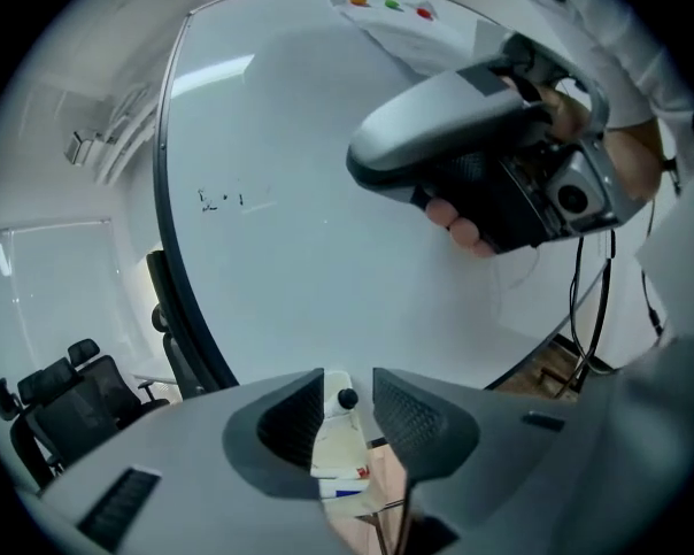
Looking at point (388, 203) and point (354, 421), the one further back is point (388, 203).
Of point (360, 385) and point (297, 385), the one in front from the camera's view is point (297, 385).
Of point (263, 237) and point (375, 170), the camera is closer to point (375, 170).
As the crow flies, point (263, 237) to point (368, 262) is ninety-two millimetres.
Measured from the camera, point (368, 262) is one hundred fifty-one millimetres away.
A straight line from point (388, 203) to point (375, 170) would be eighty-nine millimetres long.
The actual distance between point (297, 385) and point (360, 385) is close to one hundred fourteen millimetres.
